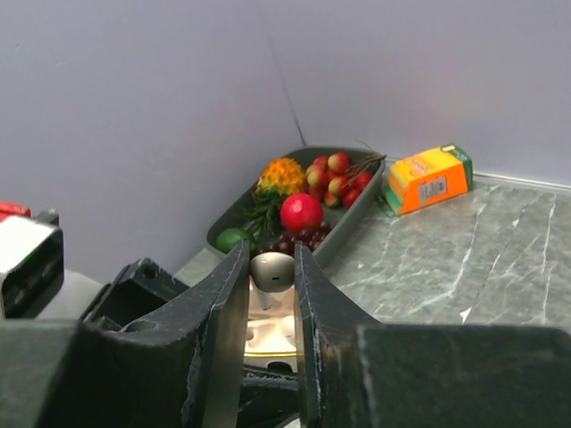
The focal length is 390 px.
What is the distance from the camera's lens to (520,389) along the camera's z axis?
3.1 cm

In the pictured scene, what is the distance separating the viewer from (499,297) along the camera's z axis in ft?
1.724

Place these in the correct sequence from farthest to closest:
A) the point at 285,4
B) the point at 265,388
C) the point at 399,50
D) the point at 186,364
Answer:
the point at 285,4 > the point at 399,50 > the point at 265,388 > the point at 186,364

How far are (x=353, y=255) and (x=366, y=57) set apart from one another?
0.383 metres

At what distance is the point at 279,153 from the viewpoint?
96.8 cm

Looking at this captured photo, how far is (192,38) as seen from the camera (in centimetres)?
74.0

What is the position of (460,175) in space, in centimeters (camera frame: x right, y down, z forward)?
(30.4, -6.8, 67.8)

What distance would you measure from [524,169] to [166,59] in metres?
0.675

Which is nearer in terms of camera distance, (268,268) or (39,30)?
(268,268)

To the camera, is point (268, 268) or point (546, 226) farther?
point (546, 226)

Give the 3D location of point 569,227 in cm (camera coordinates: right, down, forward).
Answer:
(42.1, 2.1, 57.7)

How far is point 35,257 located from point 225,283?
116 mm

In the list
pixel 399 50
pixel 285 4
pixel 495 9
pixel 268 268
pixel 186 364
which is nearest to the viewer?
pixel 186 364

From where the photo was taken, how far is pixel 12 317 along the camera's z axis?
169 millimetres

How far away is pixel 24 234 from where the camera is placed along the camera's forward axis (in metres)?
0.174

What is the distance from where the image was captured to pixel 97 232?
2.261ft

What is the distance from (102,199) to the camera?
684 mm

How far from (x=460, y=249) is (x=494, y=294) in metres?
0.096

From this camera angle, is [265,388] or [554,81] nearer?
[265,388]

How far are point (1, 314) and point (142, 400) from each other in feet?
0.483

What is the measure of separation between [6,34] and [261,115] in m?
0.493

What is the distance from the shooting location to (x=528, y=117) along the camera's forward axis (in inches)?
24.75

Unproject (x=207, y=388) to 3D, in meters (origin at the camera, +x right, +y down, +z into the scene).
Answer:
(-0.016, 0.036, 0.082)
